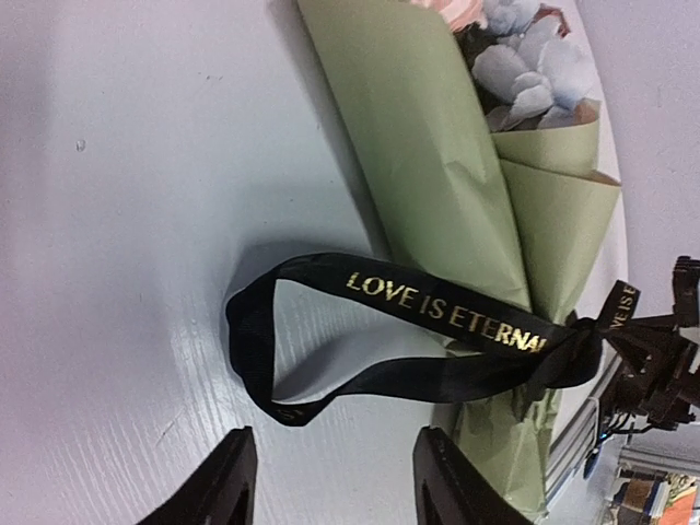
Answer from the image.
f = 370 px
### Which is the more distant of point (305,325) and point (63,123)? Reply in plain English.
Probably point (305,325).

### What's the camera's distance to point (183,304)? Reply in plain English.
Around 14 cm.

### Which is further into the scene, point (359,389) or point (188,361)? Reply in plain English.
Farther: point (359,389)

